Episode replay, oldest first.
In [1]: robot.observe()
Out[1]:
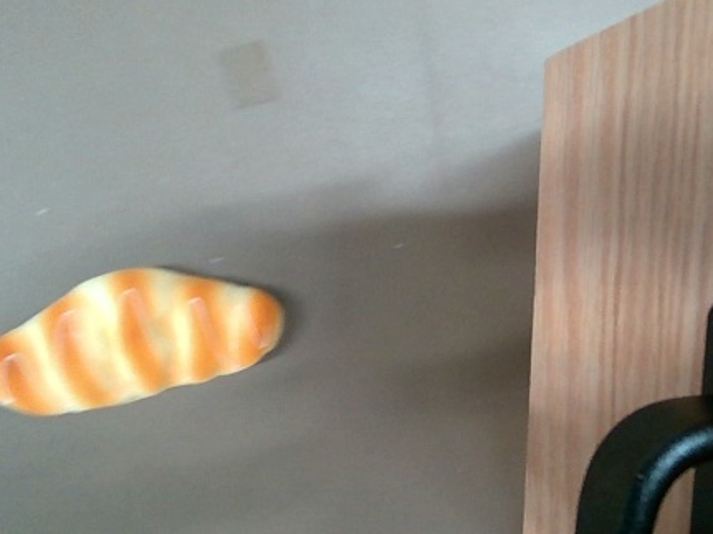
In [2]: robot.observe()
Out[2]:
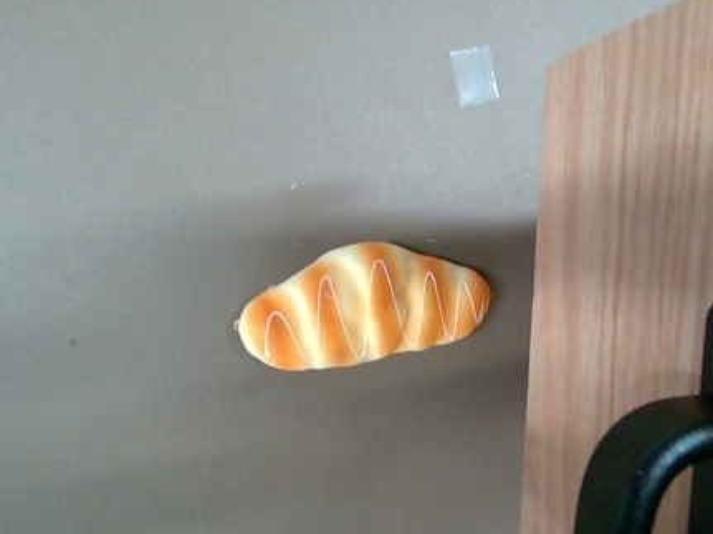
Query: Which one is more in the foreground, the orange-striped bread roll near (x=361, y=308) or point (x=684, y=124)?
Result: point (x=684, y=124)
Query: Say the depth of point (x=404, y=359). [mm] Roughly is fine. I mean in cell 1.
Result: 364 mm
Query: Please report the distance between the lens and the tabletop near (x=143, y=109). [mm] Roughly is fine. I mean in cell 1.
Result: 331 mm
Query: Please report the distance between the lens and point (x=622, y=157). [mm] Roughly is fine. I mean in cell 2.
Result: 158 mm
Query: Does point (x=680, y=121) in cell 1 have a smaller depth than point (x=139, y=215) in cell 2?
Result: yes
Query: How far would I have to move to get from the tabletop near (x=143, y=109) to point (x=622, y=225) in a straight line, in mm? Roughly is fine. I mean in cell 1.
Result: 251 mm
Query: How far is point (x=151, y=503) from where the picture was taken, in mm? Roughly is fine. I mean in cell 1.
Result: 346 mm
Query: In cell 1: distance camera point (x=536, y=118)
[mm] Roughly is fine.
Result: 366 mm
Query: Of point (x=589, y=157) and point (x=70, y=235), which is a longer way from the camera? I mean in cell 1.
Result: point (x=70, y=235)
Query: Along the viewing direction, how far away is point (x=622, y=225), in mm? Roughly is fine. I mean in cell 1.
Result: 157 mm
